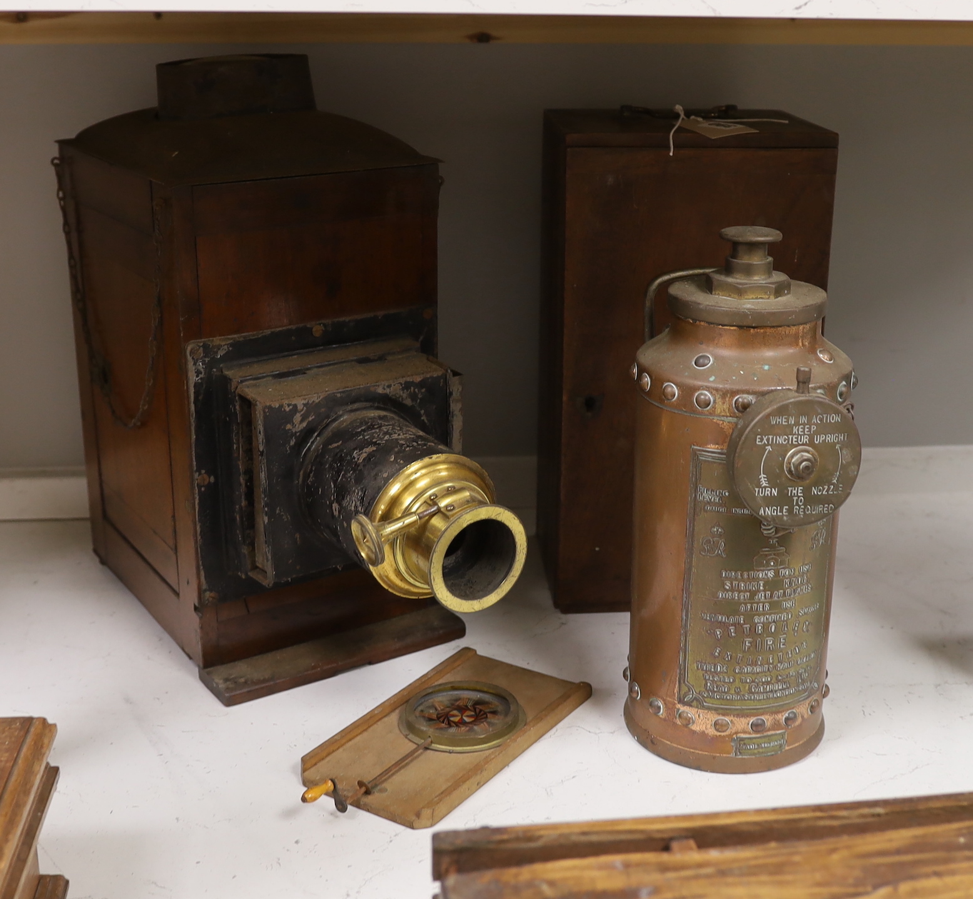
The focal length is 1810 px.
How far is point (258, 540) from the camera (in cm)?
120.6
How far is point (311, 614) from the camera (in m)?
1.282
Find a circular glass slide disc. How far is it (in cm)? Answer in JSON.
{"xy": [462, 716], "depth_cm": 119.3}
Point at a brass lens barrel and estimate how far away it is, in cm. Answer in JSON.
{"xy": [413, 512], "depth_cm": 112.4}
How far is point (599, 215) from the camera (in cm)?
124.9
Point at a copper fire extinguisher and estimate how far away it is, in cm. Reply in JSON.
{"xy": [738, 515], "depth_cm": 108.0}
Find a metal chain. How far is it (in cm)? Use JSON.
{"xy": [82, 307], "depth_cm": 132.9}
